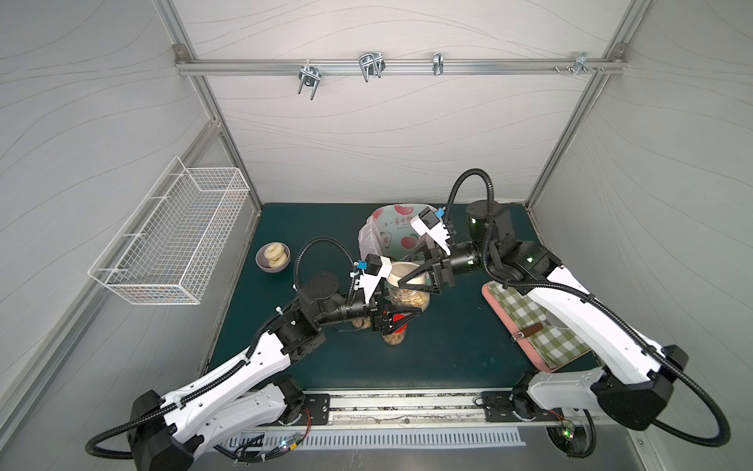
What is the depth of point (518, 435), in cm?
72.0
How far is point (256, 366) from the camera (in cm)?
47.4
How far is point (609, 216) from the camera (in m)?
0.851
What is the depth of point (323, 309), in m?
0.519
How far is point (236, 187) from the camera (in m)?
0.750
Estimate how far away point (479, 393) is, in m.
0.790
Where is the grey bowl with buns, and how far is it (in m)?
(272, 257), 0.983 m
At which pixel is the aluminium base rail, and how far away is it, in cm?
(370, 409), 76.4 cm
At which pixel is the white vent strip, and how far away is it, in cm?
(449, 437), 71.4 cm
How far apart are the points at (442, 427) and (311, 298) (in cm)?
52.9
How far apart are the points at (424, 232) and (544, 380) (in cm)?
42.7
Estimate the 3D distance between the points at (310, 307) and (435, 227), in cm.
26.3
